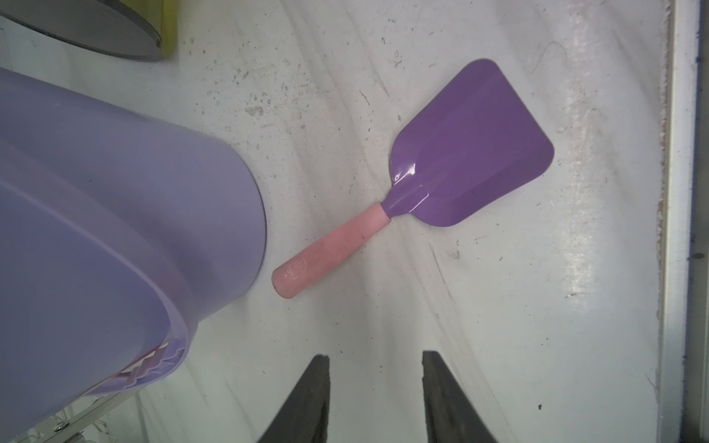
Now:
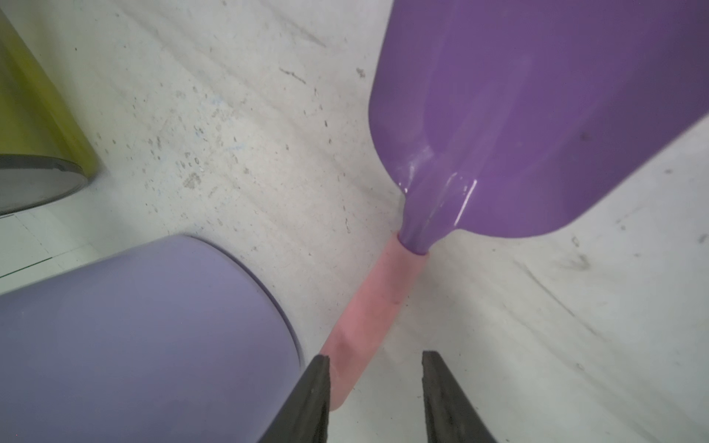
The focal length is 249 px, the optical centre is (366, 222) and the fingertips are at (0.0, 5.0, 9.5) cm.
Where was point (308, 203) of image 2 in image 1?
[333, 165]
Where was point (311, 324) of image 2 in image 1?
[285, 246]
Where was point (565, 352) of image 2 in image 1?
[434, 304]
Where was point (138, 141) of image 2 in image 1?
[227, 64]
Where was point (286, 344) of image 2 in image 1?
[259, 251]
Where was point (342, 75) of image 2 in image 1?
[390, 113]
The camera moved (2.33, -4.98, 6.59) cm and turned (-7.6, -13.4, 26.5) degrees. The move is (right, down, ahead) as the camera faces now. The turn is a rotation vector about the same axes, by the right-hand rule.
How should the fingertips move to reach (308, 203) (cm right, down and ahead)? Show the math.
Match in image 1: (333, 165)
Lens distortion: small
Corrected for the turn = (333, 165) rotated by (7.6, 13.4, -26.5) degrees = (359, 139)
Disparity in y = 139 - 203 = -64 px
Pixels from centre = 139 - 222 = -83 px
Depth = (focal length × move down - pixels from centre × move ahead) / disparity = (249 × (-4.98) - (-83) × 6.59) / (-64) = (-1240.02 - (-546.97)) / (-64) = -693.05 / (-64) = 10.8 cm
Right of the camera = (x - centre x) × depth / focal length = (308 - 366) × 10.8 / 249 = -2.5 cm
Down from the camera = (y - centre y) × depth / focal length = (203 - 222) × 10.8 / 249 = -0.8 cm
Offset = (right, down, depth) - fingertips = (-2.5, -0.8, 10.8) - (0.0, 5.0, 9.5) = (-2.5, -5.8, 1.3) cm
Is that point where the fingertips would close? no
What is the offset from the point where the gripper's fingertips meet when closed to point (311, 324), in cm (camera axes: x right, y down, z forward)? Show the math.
Match in image 1: (285, 246)
Lens distortion: small
Corrected for the turn = (285, 246) rotated by (7.6, 13.4, -26.5) degrees = (355, 233)
Disparity in y = 233 - 324 = -91 px
Pixels from centre = 233 - 222 = 11 px
Depth = (focal length × move down - pixels from centre × move ahead) / disparity = (249 × (-4.98) - 11 × 6.59) / (-91) = (-1240.02 - 72.49) / (-91) = -1312.51 / (-91) = 14.4 cm
Right of the camera ≈ -3.2 cm
Down from the camera ≈ 5.5 cm
Offset = (right, down, depth) - fingertips = (-3.2, 5.5, 14.4) - (0.0, 5.0, 9.5) = (-3.2, 0.5, 4.9) cm
Is that point where the fingertips would close? no
